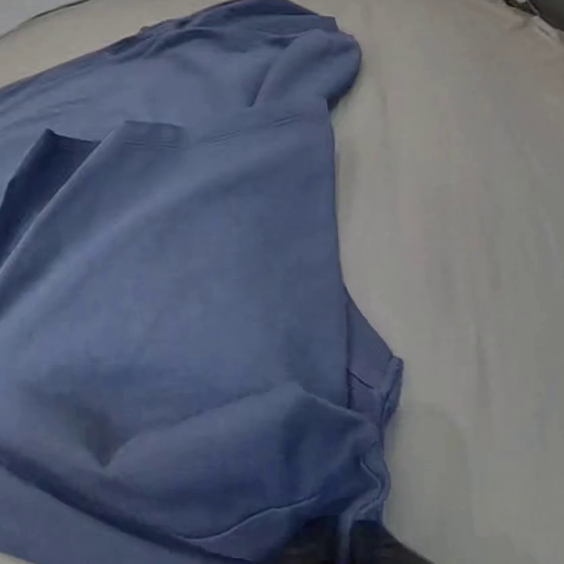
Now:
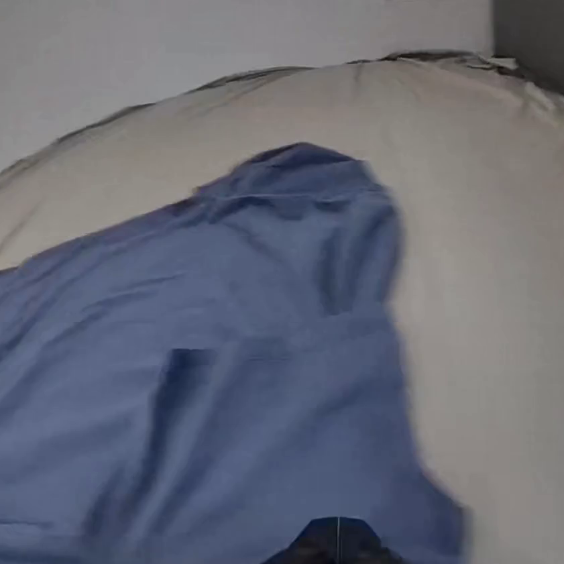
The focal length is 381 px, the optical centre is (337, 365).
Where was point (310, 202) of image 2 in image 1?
[260, 38]
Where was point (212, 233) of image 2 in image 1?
[146, 63]
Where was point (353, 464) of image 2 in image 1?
[229, 262]
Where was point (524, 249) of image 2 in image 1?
[501, 106]
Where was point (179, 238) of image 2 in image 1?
[111, 69]
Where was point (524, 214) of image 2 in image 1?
[505, 84]
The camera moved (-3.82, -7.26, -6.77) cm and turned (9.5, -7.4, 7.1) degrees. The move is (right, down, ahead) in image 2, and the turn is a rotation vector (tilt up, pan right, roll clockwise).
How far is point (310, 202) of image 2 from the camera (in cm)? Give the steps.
In image 1: (260, 38)
Lens distortion: too large to triangulate
Depth by eye ≈ 39.0 cm
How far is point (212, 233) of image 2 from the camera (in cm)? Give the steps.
In image 1: (146, 63)
Lens distortion: too large to triangulate
Depth by eye ≈ 39.5 cm
